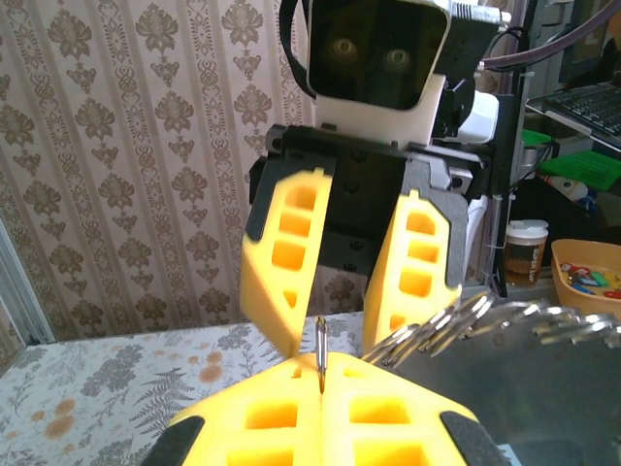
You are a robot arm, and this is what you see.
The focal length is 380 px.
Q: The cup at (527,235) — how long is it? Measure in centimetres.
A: It's about 14.6 centimetres long.
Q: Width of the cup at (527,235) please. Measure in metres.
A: roughly 0.081 metres
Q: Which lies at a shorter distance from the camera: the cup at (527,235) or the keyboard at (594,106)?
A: The keyboard is closer.
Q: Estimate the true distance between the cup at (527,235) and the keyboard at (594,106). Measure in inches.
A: Somewhere around 10.5 inches.
